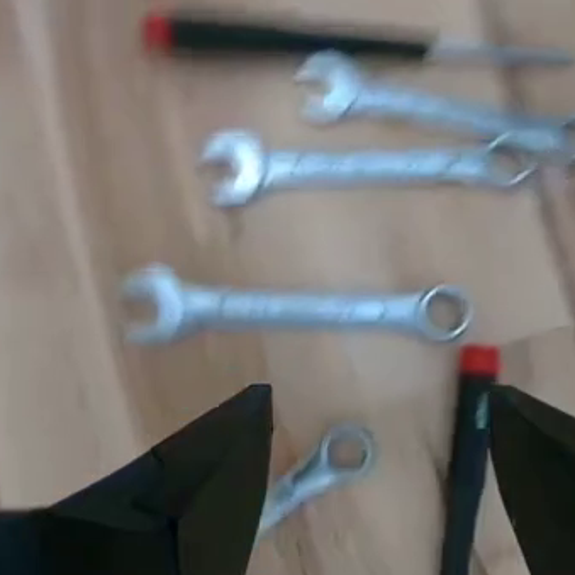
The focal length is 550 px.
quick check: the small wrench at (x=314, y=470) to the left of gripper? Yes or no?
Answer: Yes.
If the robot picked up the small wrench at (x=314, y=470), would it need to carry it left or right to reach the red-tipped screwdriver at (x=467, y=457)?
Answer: Right.
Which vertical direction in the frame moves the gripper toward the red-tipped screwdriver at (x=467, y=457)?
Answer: Down.
